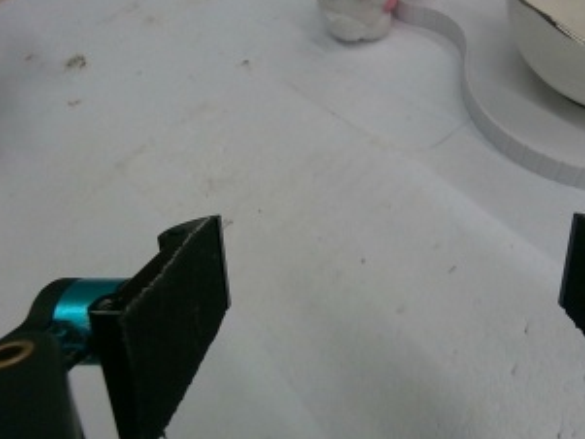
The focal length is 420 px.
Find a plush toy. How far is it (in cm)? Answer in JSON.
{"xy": [356, 8], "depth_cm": 28.3}
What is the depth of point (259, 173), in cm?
25.5
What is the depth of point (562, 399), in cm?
17.0
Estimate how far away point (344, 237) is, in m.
0.22
